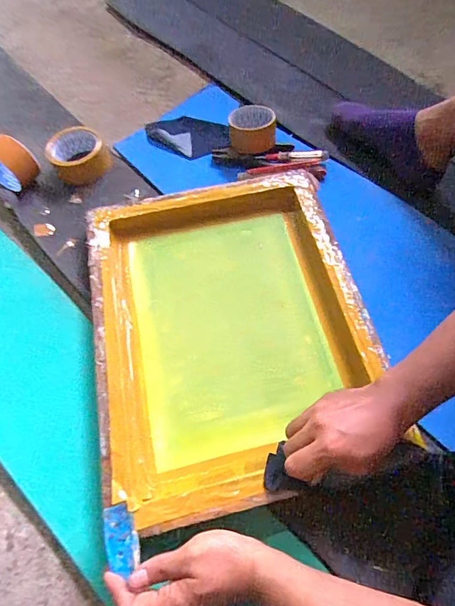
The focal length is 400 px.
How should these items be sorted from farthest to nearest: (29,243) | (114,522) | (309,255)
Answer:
1. (29,243)
2. (309,255)
3. (114,522)

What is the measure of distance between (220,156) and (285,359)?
0.380 m

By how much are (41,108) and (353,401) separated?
2.590 feet

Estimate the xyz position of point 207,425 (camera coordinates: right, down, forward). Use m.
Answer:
(-0.023, 0.151, 0.513)

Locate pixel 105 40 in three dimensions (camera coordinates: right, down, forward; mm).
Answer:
(-270, -585, 903)

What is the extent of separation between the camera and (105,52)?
2.979 ft

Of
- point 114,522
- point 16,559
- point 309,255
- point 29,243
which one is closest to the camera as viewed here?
point 114,522

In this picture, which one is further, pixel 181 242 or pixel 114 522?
pixel 181 242

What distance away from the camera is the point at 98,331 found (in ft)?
1.807

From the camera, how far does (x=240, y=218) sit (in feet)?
2.136

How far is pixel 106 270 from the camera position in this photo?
0.593 metres

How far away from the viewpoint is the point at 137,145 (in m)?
0.717

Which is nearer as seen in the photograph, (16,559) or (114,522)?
(114,522)

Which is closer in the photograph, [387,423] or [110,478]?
[387,423]

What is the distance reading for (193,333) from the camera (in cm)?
57.2

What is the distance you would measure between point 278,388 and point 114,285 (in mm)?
271

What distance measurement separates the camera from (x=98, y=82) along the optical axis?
3.118 ft

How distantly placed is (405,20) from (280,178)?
27.7cm

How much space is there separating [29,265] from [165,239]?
20.6 centimetres

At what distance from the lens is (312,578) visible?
36.0 cm

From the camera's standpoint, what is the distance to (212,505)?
17.57 inches

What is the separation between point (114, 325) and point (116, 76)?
0.658m

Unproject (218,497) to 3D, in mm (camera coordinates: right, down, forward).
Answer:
(-8, 211, 449)
